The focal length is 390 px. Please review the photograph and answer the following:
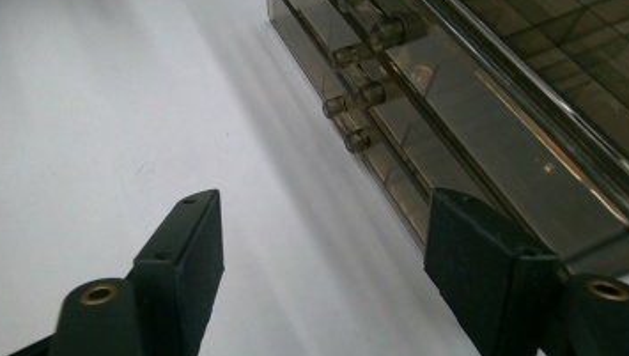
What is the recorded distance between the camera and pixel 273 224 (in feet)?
0.655

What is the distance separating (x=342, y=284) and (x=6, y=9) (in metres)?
0.311

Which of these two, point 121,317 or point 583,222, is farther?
point 583,222

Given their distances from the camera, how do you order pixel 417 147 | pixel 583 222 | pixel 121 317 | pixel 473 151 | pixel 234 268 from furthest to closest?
pixel 234 268
pixel 417 147
pixel 473 151
pixel 583 222
pixel 121 317

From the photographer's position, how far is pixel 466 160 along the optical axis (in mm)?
142

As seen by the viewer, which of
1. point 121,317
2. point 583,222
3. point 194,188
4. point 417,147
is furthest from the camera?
point 194,188

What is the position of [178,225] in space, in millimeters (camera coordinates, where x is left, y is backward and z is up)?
(29, -80, -10)

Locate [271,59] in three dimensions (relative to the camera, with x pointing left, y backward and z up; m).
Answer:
(0.029, -0.258, 0.079)

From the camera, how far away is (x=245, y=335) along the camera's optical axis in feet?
0.565

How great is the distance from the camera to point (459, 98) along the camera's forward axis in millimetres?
133

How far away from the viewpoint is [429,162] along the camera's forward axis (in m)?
0.163

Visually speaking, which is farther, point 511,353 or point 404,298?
point 404,298

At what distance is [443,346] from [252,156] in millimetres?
136

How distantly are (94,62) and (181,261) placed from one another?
239mm

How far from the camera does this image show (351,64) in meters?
0.186

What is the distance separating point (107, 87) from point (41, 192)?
7.8cm

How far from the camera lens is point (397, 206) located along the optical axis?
0.201m

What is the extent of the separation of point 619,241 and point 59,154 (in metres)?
0.253

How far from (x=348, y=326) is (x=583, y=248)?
0.333 feet

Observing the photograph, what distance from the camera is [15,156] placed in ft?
0.699

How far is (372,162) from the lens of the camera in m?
0.207

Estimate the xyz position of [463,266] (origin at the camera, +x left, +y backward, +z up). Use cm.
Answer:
(-3.3, -8.6, -2.0)

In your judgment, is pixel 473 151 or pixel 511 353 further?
pixel 473 151
